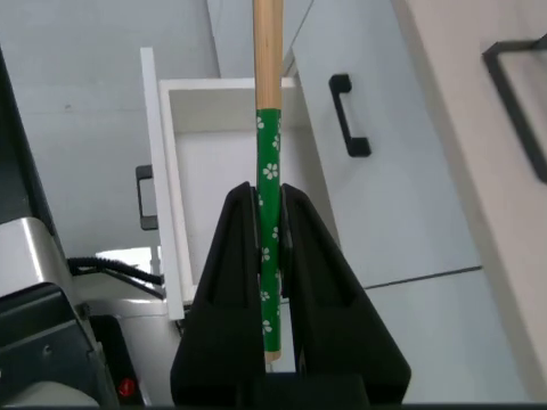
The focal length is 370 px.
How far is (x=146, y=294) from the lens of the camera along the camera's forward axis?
0.715 meters

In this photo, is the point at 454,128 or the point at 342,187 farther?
the point at 342,187

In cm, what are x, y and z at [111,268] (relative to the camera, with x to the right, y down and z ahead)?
(-33.5, 13.1, 73.5)

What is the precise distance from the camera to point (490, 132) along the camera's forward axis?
292 mm

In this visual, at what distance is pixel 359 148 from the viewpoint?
0.407m

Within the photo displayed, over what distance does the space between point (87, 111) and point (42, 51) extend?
0.252 metres

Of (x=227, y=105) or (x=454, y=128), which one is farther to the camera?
(x=227, y=105)

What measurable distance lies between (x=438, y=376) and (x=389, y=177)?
0.184 metres

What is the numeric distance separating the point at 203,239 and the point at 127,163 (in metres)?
0.515

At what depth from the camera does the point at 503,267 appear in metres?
0.261

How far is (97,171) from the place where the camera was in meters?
0.979

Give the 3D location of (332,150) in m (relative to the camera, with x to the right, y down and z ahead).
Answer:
(0.073, -0.068, 0.483)

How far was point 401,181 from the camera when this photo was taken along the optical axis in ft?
1.182

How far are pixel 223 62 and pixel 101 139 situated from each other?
0.402m

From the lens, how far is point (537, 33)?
342mm

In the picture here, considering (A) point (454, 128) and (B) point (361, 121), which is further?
(B) point (361, 121)

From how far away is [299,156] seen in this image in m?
0.702

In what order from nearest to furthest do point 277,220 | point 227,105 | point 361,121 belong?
point 277,220 < point 361,121 < point 227,105

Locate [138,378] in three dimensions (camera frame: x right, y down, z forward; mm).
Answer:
(-245, 316, 649)

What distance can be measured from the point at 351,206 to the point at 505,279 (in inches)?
8.16

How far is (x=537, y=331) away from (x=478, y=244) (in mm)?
64

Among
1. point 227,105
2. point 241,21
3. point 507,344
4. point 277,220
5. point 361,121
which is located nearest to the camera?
point 277,220

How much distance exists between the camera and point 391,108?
363 millimetres
